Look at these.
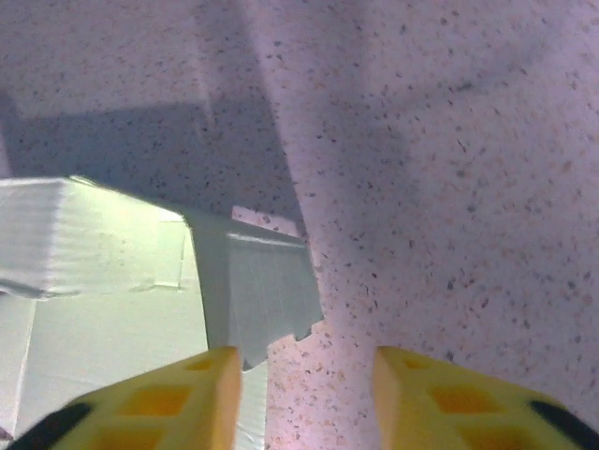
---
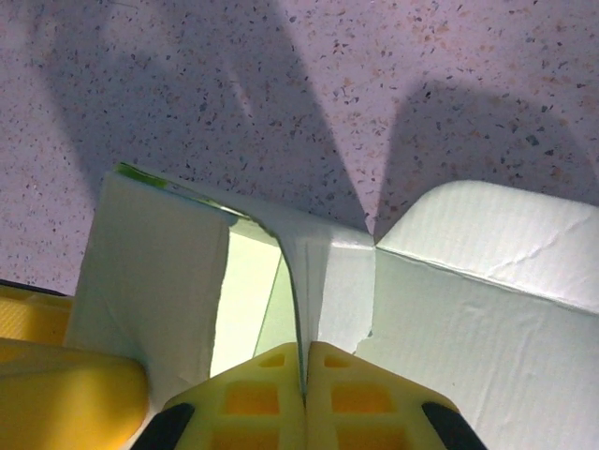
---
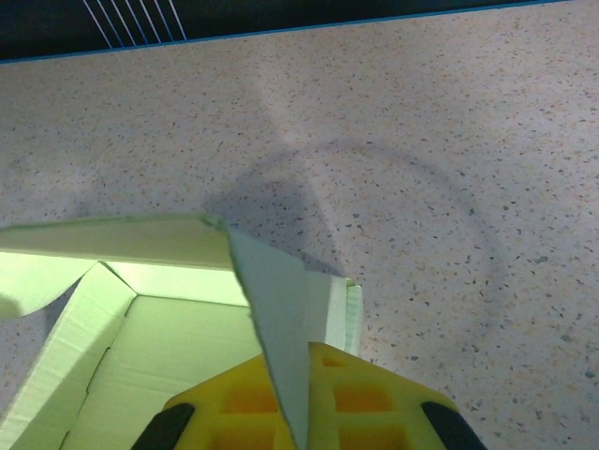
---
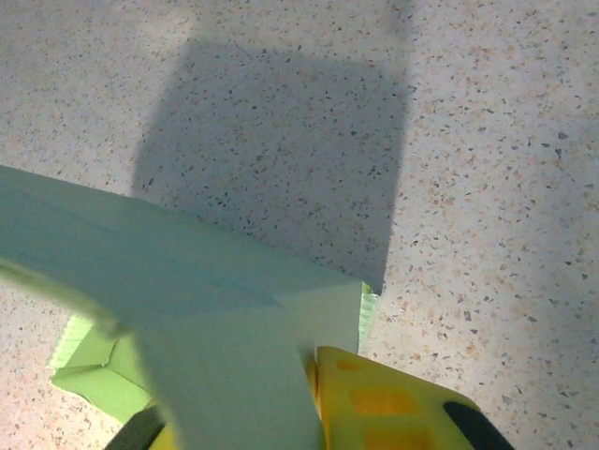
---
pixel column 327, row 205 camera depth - 9 in
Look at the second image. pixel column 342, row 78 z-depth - 7 in
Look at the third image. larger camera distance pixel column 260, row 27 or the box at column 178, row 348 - Pixel column 260, row 27
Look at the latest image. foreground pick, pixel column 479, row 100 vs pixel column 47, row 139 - Pixel column 479, row 100
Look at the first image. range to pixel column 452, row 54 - 7 in
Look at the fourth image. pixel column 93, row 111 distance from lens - 12 in
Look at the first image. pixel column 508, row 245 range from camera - 6 in
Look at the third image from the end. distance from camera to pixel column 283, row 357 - 3 in
